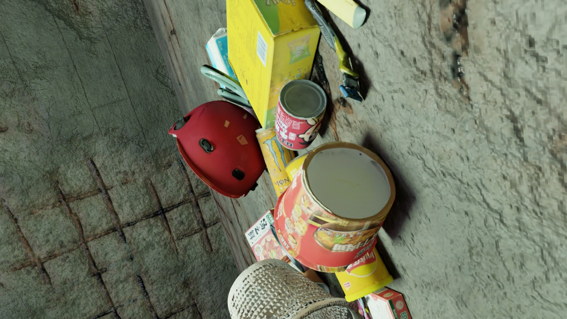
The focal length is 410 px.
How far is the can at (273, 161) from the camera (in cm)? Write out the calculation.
Opposite edges: (258, 129), (279, 196)
Actual size across the view: about 13.3 cm
Size in pixels = sqrt((279 - 258)^2 + (196 - 129)^2) = 70 px
Distance from the camera = focal length * actual size / size in pixels = 410 * 13.3 / 70 = 77.9 cm
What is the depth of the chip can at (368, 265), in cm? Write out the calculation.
Opposite edges: (305, 154), (370, 292)
Actual size across the view: about 22.2 cm
Size in pixels = sqrt((370 - 305)^2 + (292 - 154)^2) = 153 px
Distance from the camera = focal length * actual size / size in pixels = 410 * 22.2 / 153 = 59.5 cm
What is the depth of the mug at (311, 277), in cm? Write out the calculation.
Opposite edges: (285, 259), (330, 292)
Actual size across the view: about 12.6 cm
Size in pixels = sqrt((330 - 285)^2 + (292 - 259)^2) = 56 px
Distance from the camera = focal length * actual size / size in pixels = 410 * 12.6 / 56 = 92.2 cm
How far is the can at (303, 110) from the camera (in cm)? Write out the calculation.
Opposite edges: (299, 79), (299, 150)
Actual size across the view: about 10.2 cm
Size in pixels = 150 - 79 = 71 px
Distance from the camera = focal length * actual size / size in pixels = 410 * 10.2 / 71 = 58.9 cm
